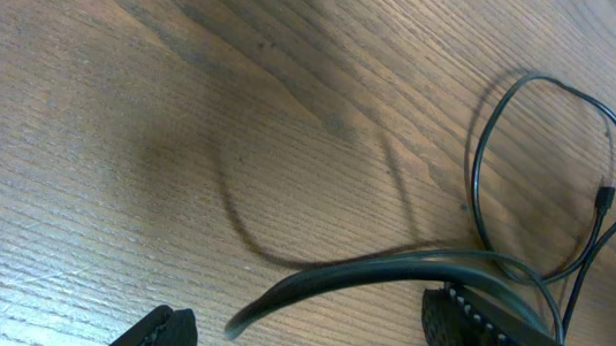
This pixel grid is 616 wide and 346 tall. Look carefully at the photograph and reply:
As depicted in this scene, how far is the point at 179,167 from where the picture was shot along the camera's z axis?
0.17 meters

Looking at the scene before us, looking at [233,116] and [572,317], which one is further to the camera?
[572,317]

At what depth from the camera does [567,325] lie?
0.957ft

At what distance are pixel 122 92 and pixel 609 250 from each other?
397mm

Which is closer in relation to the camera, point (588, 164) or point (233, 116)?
point (233, 116)

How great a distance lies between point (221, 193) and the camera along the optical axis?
18.1 cm

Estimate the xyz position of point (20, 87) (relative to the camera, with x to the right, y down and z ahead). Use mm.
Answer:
(-115, -34, 145)

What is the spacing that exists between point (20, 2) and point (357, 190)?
0.583 ft

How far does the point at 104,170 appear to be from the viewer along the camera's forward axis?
15.8 centimetres

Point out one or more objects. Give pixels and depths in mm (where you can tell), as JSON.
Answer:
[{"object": "cables", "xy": [545, 75]}, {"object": "bench", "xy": [103, 109], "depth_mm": 158}, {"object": "black cord", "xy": [367, 269]}]

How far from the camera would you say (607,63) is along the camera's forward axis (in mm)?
334

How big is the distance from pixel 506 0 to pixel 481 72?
0.06m

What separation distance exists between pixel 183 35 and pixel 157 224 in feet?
0.29

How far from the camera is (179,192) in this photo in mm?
172

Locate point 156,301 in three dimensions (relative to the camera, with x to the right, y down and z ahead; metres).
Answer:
(-0.068, 0.058, 0.167)

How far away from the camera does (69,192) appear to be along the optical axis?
15.2 centimetres

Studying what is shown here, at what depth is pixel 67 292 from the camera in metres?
0.15

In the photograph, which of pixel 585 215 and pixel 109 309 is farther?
pixel 585 215
